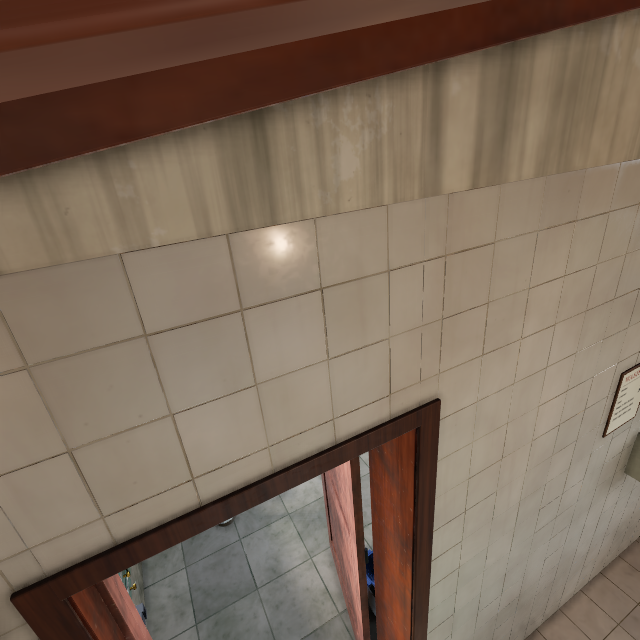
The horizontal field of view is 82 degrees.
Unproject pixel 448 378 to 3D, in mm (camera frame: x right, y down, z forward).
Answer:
(326, 148, 937)

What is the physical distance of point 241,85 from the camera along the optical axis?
1.500 ft

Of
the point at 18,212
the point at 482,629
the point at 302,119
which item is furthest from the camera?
the point at 482,629

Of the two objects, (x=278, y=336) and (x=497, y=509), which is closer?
(x=278, y=336)

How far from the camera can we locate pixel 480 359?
972mm

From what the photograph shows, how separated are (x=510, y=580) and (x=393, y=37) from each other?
206.5 centimetres

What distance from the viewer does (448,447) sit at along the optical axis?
1046 mm

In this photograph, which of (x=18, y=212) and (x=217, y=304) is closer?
(x=18, y=212)

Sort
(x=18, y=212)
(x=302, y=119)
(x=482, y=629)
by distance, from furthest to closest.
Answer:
(x=482, y=629) → (x=302, y=119) → (x=18, y=212)

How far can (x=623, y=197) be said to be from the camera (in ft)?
3.364

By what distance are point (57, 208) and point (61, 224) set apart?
19 millimetres

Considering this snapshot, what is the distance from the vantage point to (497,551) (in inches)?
57.73

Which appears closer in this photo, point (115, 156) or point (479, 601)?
point (115, 156)

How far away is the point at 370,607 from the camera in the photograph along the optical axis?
229.2 cm

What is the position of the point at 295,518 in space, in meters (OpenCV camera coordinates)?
(-0.192, 1.555, 2.892)

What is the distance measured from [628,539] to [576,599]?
56.2 centimetres

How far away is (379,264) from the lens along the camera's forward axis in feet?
2.339

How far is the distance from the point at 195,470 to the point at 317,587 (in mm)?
2299

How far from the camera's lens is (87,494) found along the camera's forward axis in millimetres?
598

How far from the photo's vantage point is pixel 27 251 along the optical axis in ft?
1.499

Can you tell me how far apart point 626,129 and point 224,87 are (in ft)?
3.375

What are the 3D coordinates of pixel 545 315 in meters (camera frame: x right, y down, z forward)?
(0.638, -0.013, 1.045)

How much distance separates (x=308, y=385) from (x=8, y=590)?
0.582 meters
